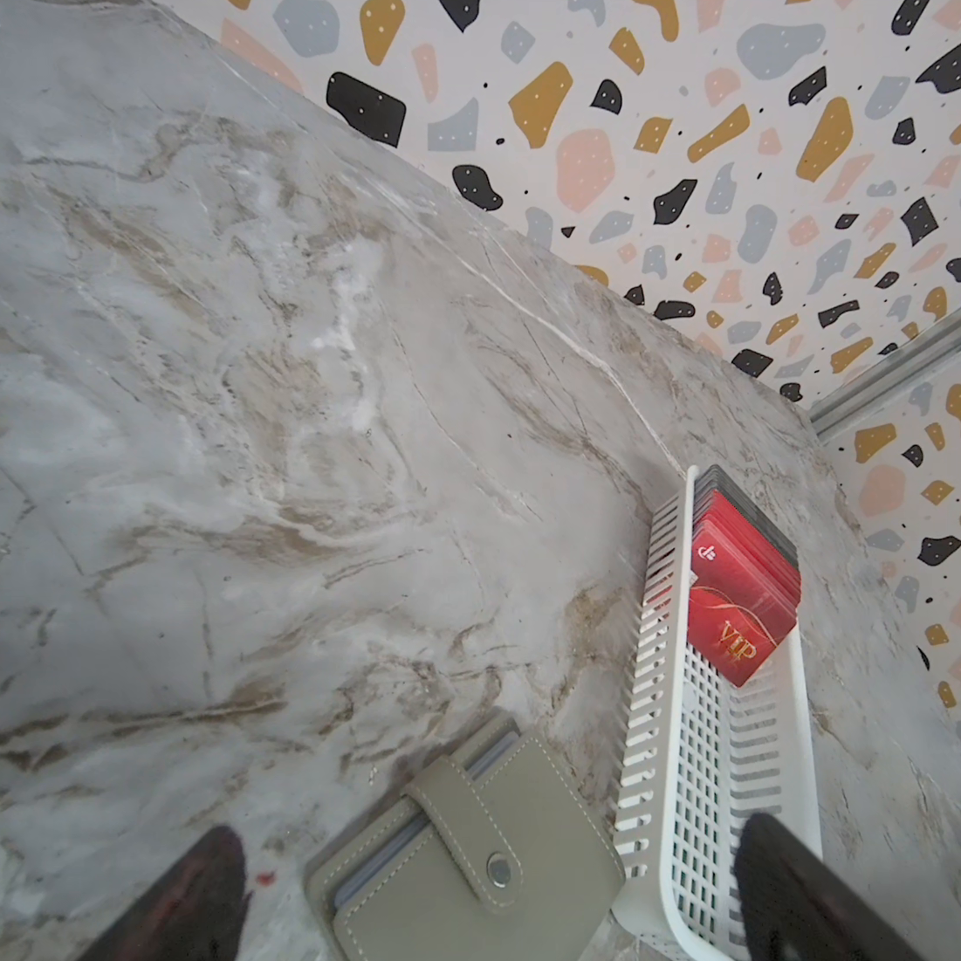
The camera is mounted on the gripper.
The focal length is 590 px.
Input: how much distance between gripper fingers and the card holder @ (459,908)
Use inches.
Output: The fingertips are 5.1 inches from the card holder @ (459,908).
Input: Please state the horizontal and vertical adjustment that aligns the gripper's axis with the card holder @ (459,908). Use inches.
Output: The alignment correction needed for the card holder @ (459,908) in gripper coordinates is 0.4 inches to the left and 4.5 inches down.
